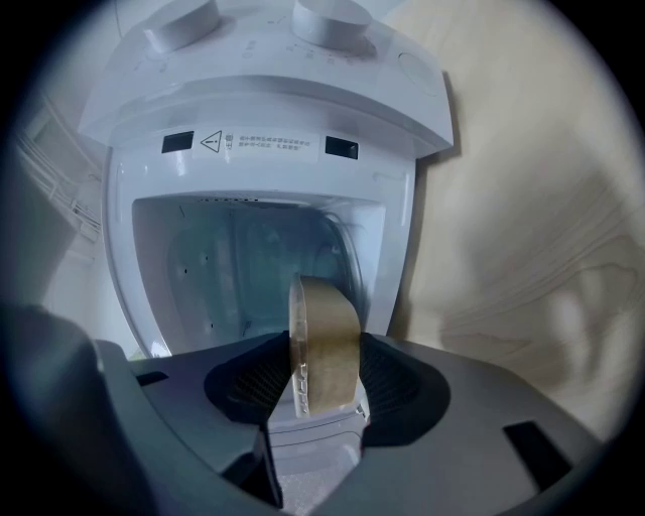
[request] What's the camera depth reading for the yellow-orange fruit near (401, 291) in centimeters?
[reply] This photo doesn't show any yellow-orange fruit.
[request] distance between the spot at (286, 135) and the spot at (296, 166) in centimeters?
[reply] 2.0 centimetres
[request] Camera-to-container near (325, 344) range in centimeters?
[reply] 8.8 centimetres
